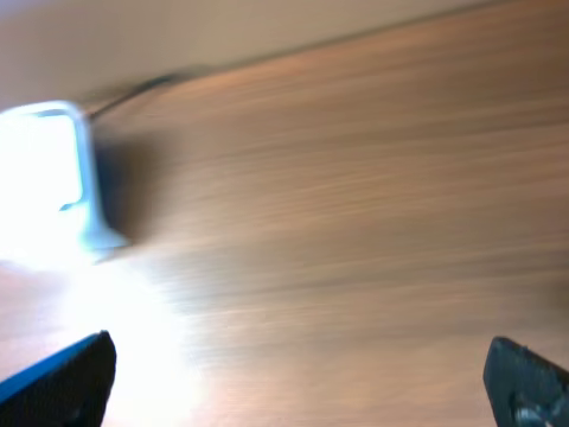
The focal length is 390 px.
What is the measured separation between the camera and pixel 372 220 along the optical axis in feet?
1.08

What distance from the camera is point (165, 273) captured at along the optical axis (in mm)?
358

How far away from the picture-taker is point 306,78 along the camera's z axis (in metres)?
0.37

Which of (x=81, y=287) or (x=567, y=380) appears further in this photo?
(x=81, y=287)

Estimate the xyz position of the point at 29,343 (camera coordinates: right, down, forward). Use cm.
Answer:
(-24.1, 12.3, 37.1)

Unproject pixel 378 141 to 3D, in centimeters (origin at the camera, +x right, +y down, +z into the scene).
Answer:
(8.5, -6.5, 34.4)

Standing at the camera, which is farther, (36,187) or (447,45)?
(447,45)

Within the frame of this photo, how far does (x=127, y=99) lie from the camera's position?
41.2 centimetres

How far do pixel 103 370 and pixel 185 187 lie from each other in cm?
29.4

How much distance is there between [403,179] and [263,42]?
0.613ft

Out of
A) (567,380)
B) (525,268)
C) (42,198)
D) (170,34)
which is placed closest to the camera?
(567,380)

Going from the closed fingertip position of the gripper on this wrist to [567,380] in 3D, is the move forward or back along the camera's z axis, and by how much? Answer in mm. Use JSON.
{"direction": "back", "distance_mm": 28}

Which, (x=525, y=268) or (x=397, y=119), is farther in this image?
(x=397, y=119)

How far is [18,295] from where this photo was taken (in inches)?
15.18

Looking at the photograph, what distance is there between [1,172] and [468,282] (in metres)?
0.39

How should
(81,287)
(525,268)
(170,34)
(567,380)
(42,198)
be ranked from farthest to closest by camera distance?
(81,287)
(170,34)
(42,198)
(525,268)
(567,380)

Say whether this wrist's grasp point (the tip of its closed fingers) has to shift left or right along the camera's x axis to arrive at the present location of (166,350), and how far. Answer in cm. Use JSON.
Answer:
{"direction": "left", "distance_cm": 10.7}

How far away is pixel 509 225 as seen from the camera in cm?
30.4

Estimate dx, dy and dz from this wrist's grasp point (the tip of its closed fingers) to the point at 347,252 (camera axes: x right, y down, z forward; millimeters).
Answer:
(51, -2, 233)

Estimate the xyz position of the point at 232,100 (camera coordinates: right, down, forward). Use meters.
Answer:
(-0.051, -0.113, 0.386)

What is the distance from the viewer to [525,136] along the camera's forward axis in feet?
1.04

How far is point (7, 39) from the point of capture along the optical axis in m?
0.32

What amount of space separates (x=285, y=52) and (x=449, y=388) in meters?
0.34

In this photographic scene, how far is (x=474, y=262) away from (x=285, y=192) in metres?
0.17

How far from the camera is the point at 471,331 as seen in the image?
11.50 inches

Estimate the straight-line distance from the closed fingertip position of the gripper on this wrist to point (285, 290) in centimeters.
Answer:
23.8

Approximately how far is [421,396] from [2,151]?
1.270ft
